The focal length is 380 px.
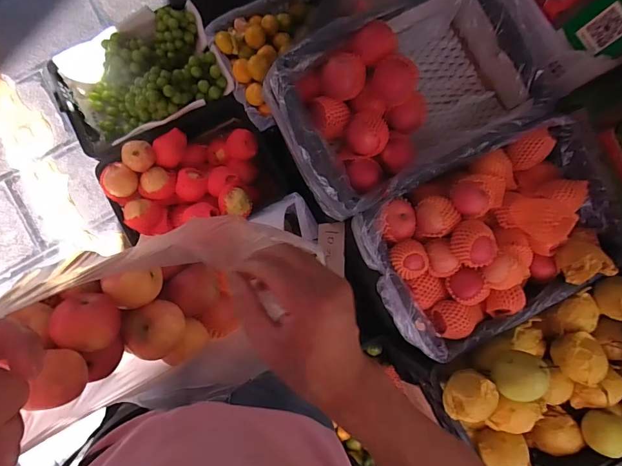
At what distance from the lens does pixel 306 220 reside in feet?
3.813

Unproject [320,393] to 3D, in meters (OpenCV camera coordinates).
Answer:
(0.005, 0.116, 0.275)

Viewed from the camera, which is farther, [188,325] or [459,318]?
[459,318]

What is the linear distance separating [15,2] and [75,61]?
21.92 inches

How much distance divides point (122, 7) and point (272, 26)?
677mm

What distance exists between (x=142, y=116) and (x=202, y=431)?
105.6cm

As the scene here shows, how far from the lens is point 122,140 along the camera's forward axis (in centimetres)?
111.0

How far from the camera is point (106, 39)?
3.548ft

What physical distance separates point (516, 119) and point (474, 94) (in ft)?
0.421

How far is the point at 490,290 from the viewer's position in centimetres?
83.8

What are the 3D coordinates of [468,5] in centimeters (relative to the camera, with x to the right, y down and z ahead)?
(34.1, -50.0, 87.9)

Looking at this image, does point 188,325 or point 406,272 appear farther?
point 406,272

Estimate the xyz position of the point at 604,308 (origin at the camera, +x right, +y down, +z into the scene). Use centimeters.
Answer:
(63.4, 16.6, 88.5)

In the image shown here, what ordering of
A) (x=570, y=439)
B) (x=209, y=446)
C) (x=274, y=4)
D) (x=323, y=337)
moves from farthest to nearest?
(x=274, y=4), (x=570, y=439), (x=209, y=446), (x=323, y=337)

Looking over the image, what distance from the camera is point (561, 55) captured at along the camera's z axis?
88.2 centimetres

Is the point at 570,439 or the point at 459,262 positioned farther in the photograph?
the point at 570,439

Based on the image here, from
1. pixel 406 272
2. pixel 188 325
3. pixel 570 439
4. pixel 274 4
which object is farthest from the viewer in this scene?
pixel 274 4

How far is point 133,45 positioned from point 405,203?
0.932 m

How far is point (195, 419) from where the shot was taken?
34.6cm

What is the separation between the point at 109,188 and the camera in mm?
1049

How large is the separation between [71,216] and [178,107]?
60.8 cm

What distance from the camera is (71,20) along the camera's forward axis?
1.364m

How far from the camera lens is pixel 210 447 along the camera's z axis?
310mm
